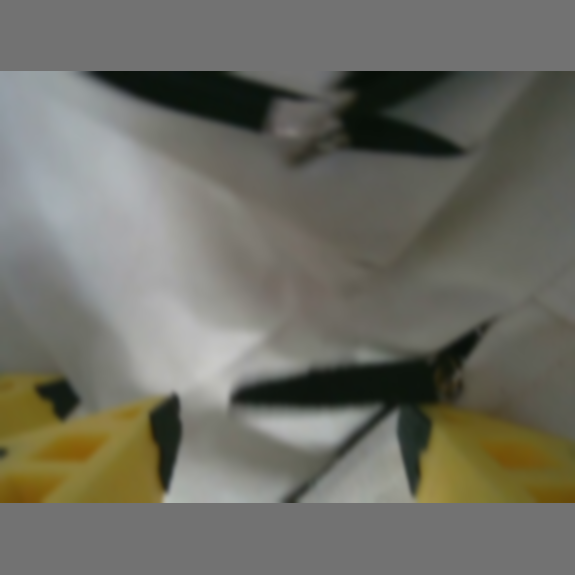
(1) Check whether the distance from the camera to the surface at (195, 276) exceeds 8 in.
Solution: nope
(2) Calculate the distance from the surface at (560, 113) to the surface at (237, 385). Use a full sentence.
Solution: From the surface at (560, 113) to the surface at (237, 385) it is 4.4 in.
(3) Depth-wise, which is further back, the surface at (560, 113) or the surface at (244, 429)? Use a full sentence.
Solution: Comparing the surface at (244, 429) and the surface at (560, 113), the more distant object is the surface at (244, 429).
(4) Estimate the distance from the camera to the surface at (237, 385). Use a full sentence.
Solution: The range from the camera to the surface at (237, 385) is 4.9 in.
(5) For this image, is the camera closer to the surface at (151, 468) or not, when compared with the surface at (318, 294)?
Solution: yep
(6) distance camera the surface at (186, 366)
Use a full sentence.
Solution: From where the picture was taken, the surface at (186, 366) is about 5.3 in away.
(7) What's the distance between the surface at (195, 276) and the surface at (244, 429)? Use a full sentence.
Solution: The distance from the surface at (195, 276) to the surface at (244, 429) is 2.2 in.
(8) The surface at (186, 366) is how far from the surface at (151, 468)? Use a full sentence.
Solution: The segment joining the surface at (151, 468) and the surface at (186, 366) has a length of 2.3 in.
